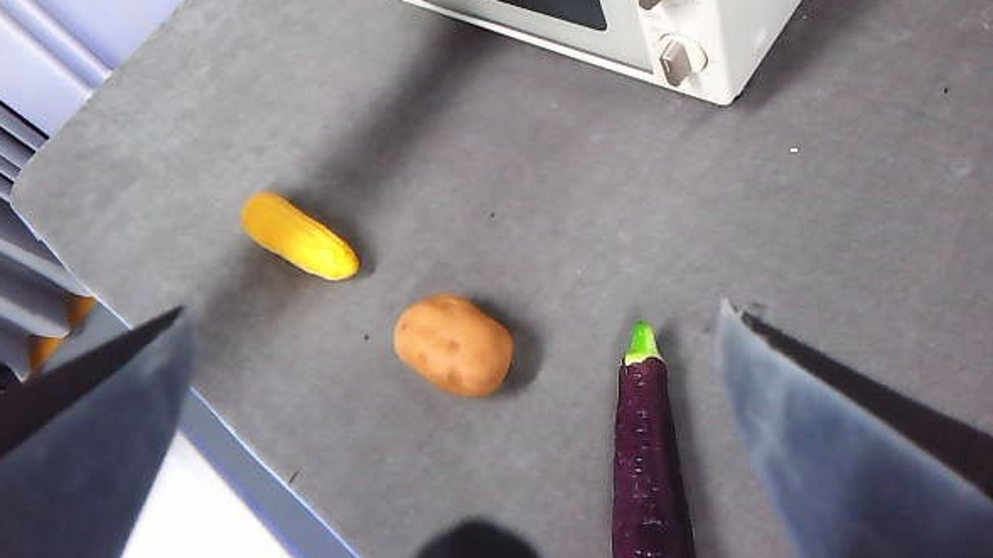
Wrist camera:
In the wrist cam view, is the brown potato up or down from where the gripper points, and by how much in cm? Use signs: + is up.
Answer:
-22
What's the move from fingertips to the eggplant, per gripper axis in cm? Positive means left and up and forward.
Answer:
-10, -27, 20
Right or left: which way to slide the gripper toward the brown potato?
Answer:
left
